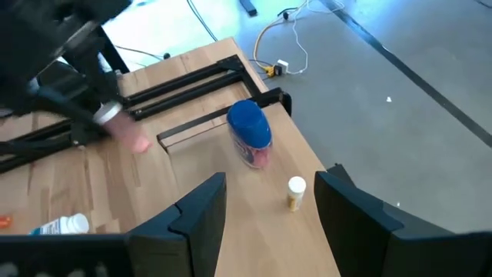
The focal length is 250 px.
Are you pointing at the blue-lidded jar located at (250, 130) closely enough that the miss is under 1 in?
No.
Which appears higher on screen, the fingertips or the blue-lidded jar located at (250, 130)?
The blue-lidded jar located at (250, 130).
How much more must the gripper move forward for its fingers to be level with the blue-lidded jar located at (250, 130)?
Roughly 17.3 cm.
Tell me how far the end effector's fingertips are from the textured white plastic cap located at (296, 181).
Roughly 15.7 cm.
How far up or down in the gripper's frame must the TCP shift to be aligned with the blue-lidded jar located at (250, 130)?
Down 3.6 cm.
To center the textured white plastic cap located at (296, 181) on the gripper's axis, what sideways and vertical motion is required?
Right 3.6 cm, then down 7.8 cm.
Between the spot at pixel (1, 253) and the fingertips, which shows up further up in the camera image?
The fingertips.
